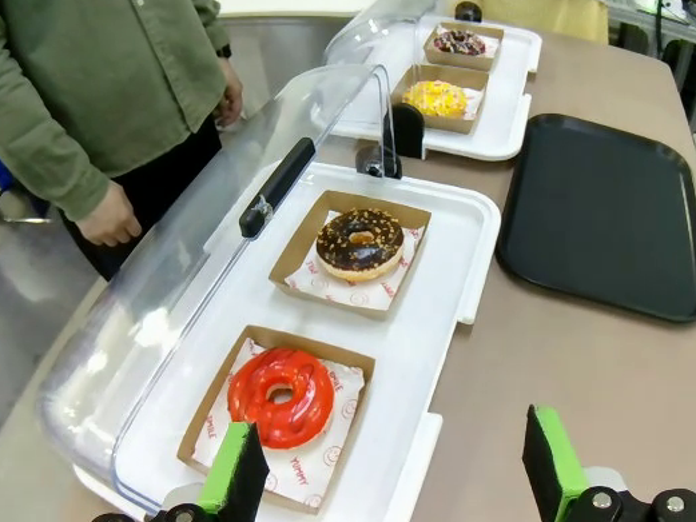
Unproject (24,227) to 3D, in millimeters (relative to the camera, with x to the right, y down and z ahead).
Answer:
(-1635, -184, 2071)

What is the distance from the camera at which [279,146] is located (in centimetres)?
37.7

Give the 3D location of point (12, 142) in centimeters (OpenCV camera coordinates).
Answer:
(-41.8, -15.2, 49.1)

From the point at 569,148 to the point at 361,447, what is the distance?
514 millimetres

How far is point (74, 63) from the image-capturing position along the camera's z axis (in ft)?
1.78

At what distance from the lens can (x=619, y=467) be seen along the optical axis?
35.0cm

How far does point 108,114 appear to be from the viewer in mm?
624

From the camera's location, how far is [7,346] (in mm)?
1630

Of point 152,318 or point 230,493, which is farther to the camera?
point 152,318

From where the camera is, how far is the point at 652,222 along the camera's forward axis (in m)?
0.54

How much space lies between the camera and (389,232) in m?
0.50

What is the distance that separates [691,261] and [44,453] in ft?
5.92

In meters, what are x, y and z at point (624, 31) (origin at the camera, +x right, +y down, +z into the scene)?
(1.334, -1.134, 1.904)

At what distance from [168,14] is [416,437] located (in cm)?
65.4

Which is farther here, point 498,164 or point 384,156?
point 498,164

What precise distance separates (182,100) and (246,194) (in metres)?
0.46

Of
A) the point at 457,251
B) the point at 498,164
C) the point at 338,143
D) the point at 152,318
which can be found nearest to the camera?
the point at 152,318

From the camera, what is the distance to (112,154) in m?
0.67

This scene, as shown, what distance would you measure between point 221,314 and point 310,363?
0.441 feet

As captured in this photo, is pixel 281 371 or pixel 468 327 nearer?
pixel 281 371

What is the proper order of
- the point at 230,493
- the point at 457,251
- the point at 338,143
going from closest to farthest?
1. the point at 230,493
2. the point at 457,251
3. the point at 338,143

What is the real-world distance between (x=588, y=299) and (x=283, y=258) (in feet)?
1.06

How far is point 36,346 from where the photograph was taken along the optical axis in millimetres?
1620
